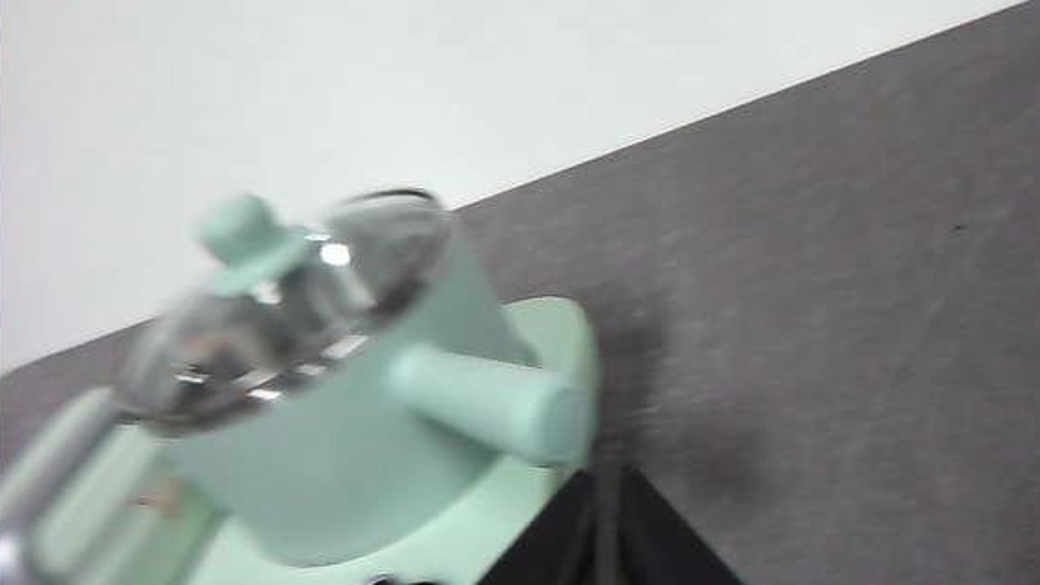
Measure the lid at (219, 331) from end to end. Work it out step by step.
Real size: about 15.1 cm
Endpoints: (127, 409), (391, 190)
Size in pixels = sqrt((391 - 127)^2 + (409 - 190)^2) = 343 px
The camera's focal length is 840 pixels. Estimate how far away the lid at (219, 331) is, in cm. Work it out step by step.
Depth = focal length * real size / size in pixels = 840 * 15.1 / 343 = 37.0 cm
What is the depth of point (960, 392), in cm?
36.1
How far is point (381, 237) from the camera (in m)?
0.37
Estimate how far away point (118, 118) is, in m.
0.78
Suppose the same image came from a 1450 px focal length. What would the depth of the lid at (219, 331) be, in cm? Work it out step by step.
Depth = focal length * real size / size in pixels = 1450 * 15.1 / 343 = 63.8 cm
